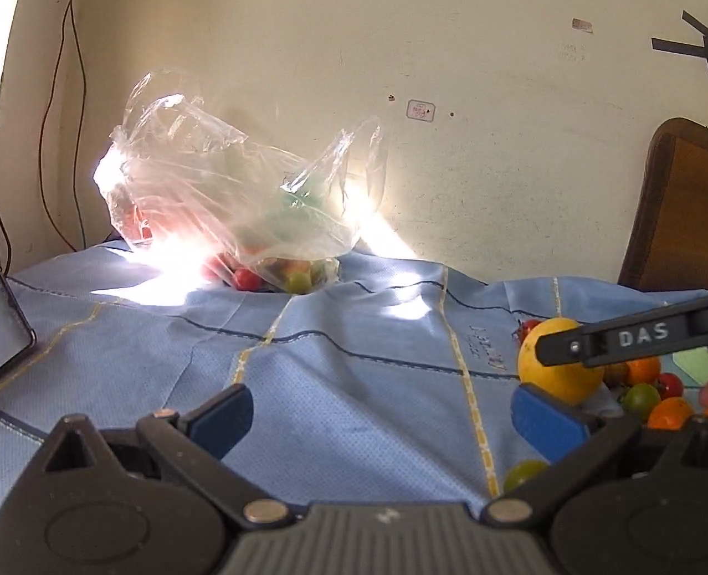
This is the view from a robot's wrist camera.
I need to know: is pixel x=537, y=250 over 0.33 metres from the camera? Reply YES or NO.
YES
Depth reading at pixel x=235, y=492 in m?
approx. 0.06 metres
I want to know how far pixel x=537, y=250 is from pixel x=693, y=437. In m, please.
approx. 0.48 metres
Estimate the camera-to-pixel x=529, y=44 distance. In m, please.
approx. 0.42 metres
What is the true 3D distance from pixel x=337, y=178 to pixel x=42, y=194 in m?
approx. 0.51 metres
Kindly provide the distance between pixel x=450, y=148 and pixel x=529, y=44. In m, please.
approx. 0.18 metres
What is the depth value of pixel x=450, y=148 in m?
approx. 0.48 metres
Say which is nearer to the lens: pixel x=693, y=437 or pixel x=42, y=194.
pixel x=693, y=437
